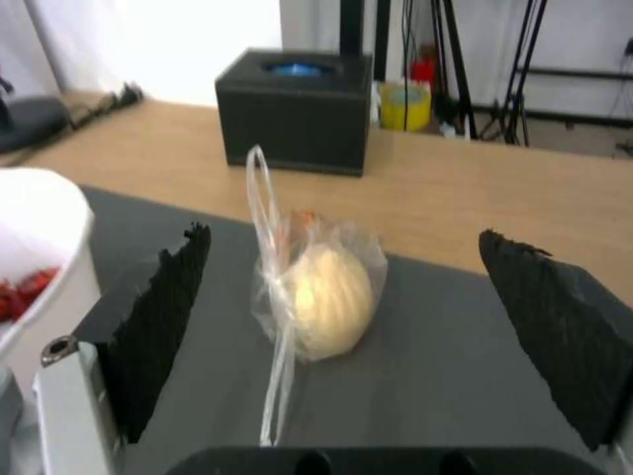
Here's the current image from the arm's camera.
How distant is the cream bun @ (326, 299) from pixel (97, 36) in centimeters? 67.6
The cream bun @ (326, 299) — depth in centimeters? 25.3
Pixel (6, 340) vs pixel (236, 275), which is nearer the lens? pixel (6, 340)
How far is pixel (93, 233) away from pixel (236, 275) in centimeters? 20.0
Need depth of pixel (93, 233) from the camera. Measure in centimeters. 39.0
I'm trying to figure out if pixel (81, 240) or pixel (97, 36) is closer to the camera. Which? pixel (81, 240)
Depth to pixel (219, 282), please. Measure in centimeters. 33.3
